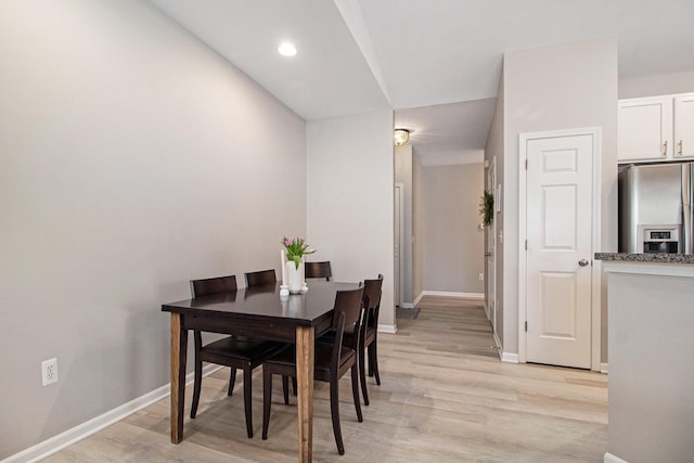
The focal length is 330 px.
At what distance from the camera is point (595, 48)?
2861mm

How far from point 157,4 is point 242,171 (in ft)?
4.53

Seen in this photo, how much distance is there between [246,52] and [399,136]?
2.57 metres

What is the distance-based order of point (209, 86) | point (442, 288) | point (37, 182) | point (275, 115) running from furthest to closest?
point (442, 288)
point (275, 115)
point (209, 86)
point (37, 182)

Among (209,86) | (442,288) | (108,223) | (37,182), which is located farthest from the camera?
(442,288)

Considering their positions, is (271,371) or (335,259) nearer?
(271,371)

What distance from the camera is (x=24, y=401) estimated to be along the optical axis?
1618 millimetres

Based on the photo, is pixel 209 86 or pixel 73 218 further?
pixel 209 86

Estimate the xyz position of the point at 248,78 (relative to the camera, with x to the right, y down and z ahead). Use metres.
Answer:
(-0.97, -1.52, 3.26)

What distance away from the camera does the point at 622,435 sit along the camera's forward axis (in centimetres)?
153

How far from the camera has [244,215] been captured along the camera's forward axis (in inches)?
127

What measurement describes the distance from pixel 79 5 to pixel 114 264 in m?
1.48

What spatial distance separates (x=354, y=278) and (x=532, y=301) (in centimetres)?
203

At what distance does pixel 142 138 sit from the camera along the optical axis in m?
2.21

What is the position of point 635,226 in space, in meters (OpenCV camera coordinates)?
(2.34, -0.04, 2.67)

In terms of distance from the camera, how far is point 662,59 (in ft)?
10.2

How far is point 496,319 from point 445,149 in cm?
312

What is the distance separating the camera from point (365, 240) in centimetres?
416

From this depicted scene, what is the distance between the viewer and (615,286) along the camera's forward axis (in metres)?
1.56

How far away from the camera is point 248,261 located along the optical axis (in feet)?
10.8

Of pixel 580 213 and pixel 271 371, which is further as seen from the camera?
pixel 580 213

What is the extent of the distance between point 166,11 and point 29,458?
2.81 m

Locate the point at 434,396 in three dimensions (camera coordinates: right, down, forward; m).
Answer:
(0.63, 1.19, 2.37)
